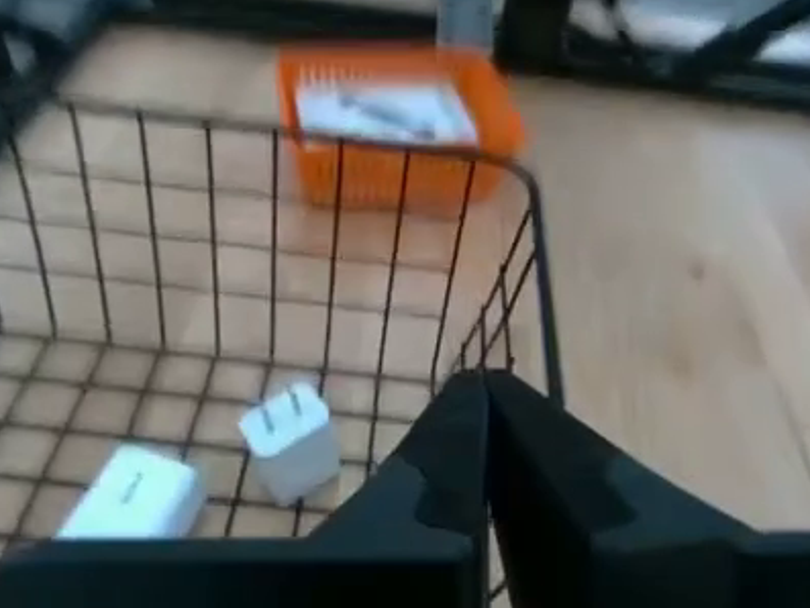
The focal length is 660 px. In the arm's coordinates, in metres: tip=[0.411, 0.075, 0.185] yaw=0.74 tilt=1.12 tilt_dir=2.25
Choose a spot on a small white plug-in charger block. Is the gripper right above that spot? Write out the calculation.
Small white plug-in charger block: pixel (284, 427)
Where the gripper would land: below the picture
Offset right in the picture ≈ -0.045 m
Offset up in the picture ≈ 0.079 m
Picture right, in the arm's axes = (cos(yaw), sin(yaw)) = (cos(0.74), sin(0.74)) = (0.738, 0.674)
Picture up, in the arm's axes = (-sin(yaw), cos(yaw)) = (-0.674, 0.738)
Move = offset right · picture right + offset up · picture up = -0.045 · (0.738, 0.674) + 0.079 · (-0.674, 0.738) = (-0.086, 0.028) m
Goal = tip + move = (0.411, 0.075) + (-0.086, 0.028) = (0.325, 0.103) m
Distance to move = √((-0.086)² + 0.028²) = 0.090 m
Lined up (within 0.02 m)? 0.090 ≥ 0.02, so no
